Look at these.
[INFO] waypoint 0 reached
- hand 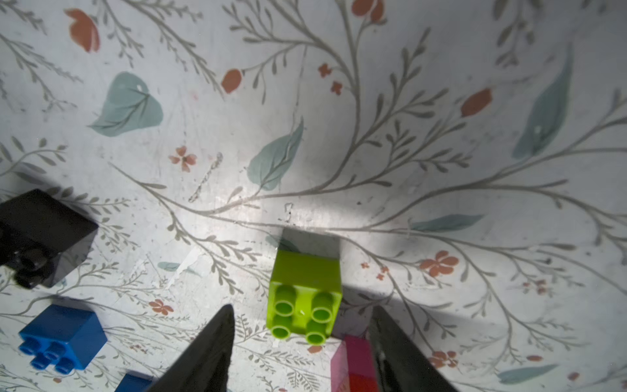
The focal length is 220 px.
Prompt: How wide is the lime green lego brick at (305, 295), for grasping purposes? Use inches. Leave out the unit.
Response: 1.3

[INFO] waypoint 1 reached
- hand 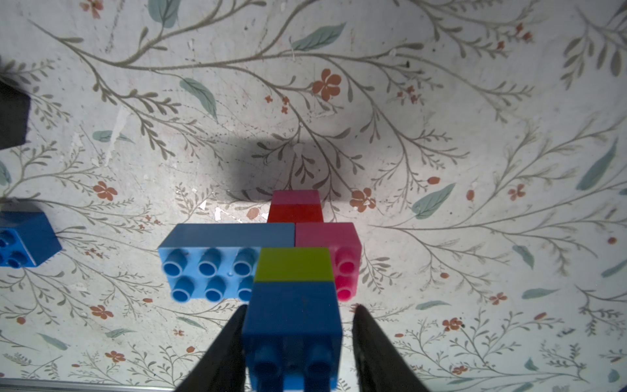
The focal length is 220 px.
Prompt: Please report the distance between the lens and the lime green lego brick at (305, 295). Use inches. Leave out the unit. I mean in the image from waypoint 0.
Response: 3.7

